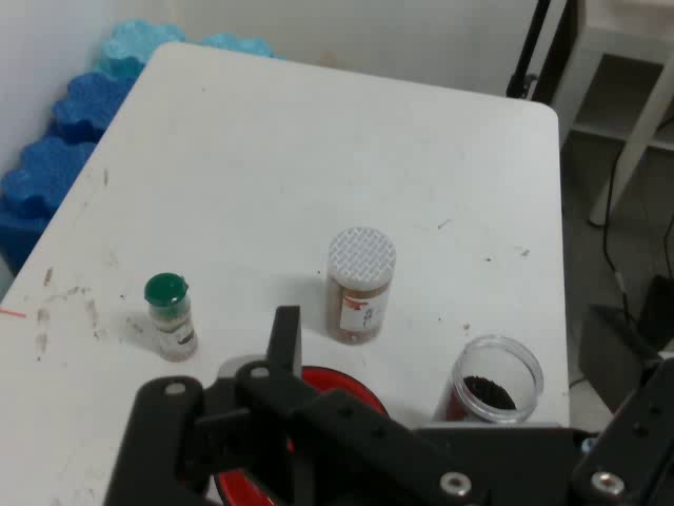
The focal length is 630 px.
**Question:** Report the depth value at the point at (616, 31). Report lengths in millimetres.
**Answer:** Roughly 1194 mm from the viewpoint.

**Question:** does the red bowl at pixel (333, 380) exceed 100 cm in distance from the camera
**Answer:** no

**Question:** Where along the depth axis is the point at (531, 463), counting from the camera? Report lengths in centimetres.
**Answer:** That's 10.8 cm.

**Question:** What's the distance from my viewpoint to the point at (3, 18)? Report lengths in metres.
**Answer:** Somewhere near 0.827 m.

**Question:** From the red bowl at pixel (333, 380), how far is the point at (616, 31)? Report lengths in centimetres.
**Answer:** ~96.4 cm

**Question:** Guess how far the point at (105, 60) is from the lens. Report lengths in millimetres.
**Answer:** Its depth is about 1043 mm.

